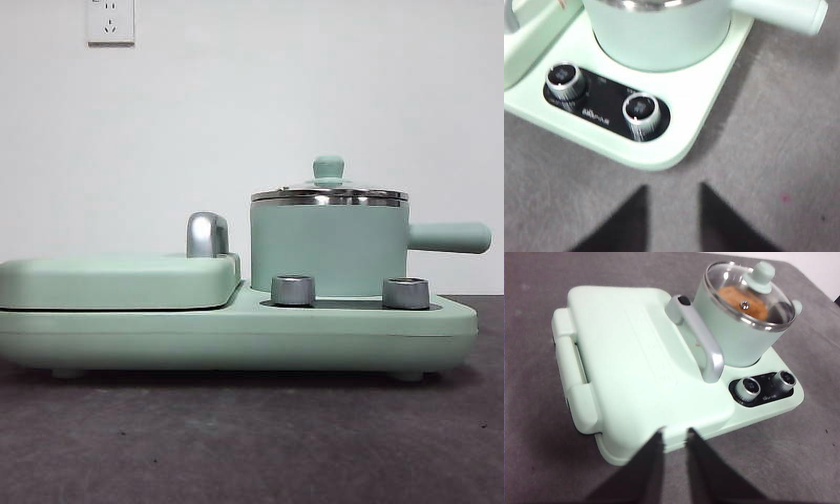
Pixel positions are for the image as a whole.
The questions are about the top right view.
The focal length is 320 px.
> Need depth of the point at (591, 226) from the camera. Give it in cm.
About 31.8 cm.
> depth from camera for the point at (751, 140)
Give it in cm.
About 35.2 cm.
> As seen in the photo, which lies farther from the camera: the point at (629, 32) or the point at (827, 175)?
The point at (827, 175).
